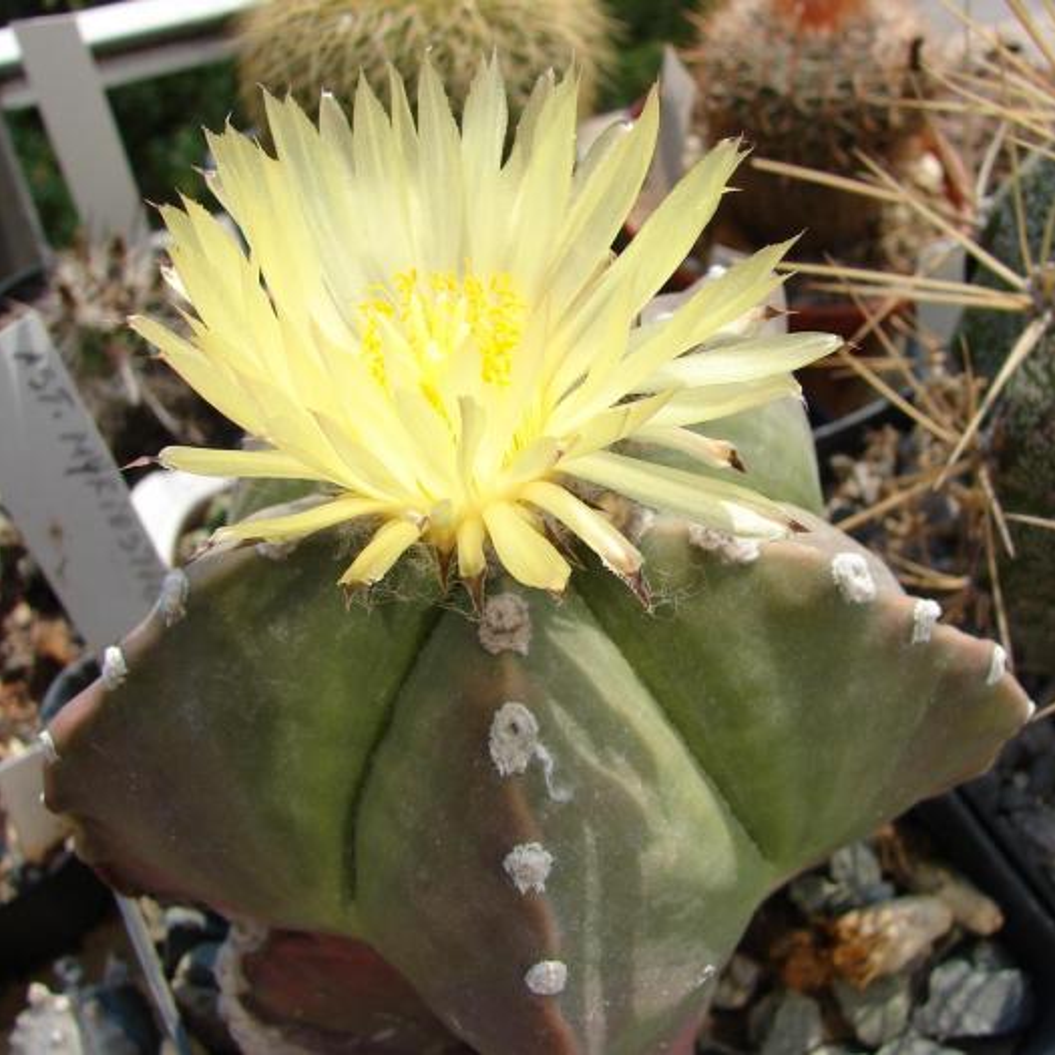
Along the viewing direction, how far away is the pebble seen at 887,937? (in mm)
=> 237 mm
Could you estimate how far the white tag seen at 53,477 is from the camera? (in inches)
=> 9.6 in
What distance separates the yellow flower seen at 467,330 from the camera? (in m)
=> 0.188 m
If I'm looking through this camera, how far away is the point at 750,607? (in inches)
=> 7.3 in
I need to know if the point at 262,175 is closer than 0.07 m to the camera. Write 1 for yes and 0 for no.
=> 0
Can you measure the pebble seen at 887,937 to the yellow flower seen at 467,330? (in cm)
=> 8.7 cm
